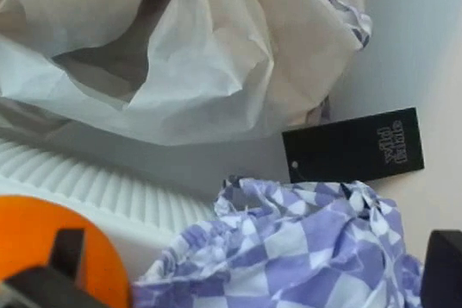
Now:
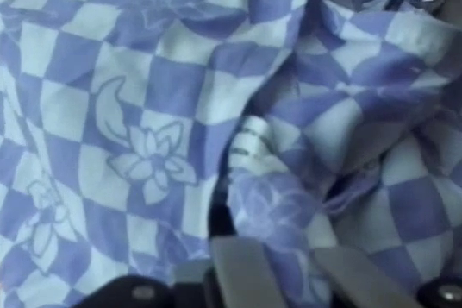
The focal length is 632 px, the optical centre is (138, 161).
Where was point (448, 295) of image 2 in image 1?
on the gripper
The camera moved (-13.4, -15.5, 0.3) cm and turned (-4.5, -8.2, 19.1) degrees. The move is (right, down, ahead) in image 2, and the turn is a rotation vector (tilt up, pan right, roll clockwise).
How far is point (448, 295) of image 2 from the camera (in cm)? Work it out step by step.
In image 1: it moves with the camera, so can't triangulate
Estimated depth: about 10.8 cm
